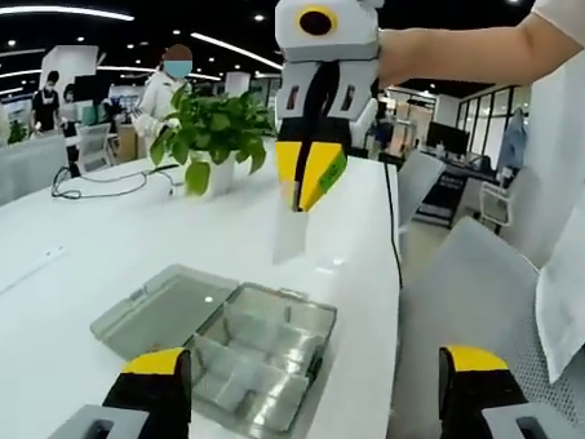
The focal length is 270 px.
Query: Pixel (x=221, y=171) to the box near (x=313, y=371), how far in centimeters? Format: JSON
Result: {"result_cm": 59.8}
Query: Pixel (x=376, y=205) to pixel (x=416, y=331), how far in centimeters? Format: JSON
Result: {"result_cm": 53.6}
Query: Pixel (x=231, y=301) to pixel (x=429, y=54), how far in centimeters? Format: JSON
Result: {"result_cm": 34.8}
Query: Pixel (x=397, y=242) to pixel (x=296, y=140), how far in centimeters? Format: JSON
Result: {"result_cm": 45.3}
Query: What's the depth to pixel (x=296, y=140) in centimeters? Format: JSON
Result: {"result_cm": 18.3}
